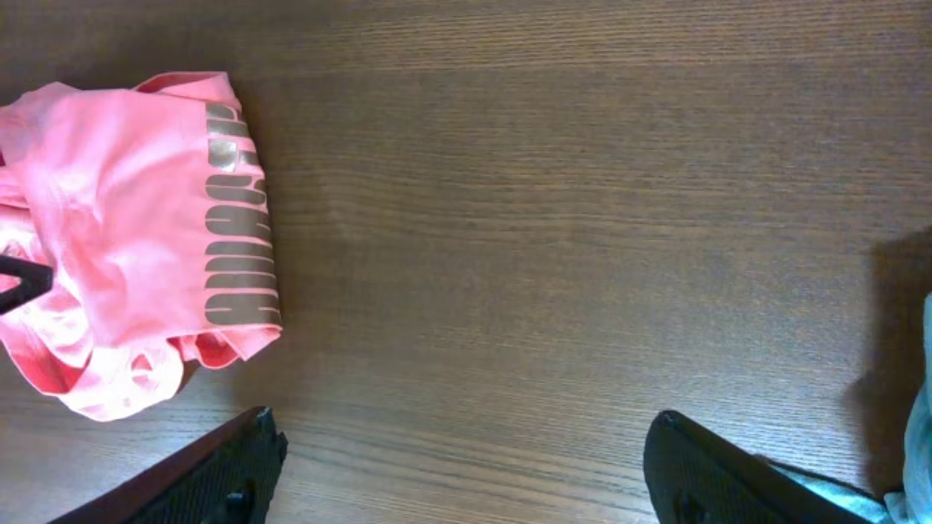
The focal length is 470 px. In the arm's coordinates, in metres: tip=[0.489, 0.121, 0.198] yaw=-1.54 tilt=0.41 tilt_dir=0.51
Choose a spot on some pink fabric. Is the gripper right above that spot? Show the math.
Pink fabric: pixel (134, 210)
Going straight down, the gripper lands at: (527, 296)
Gap right in the picture ≈ -0.238 m
Gap up in the picture ≈ 0.052 m
Picture right, in the arm's axes = (cos(yaw), sin(yaw)) = (cos(-1.54), sin(-1.54)) = (0.031, -1.000)
Picture up, in the arm's axes = (-sin(yaw), cos(yaw)) = (1.000, 0.031)
Move = gap right * picture right + gap up * picture up = -0.238 * (0.031, -1.000) + 0.052 * (1.000, 0.031) = (0.045, 0.240) m
Target = tip + move = (0.489, 0.121) + (0.045, 0.240) = (0.534, 0.361) m
Distance to move = sqrt(0.045^2 + 0.240^2) = 0.244 m
Lined up (within 0.02 m)? 0.244 >= 0.02, so no
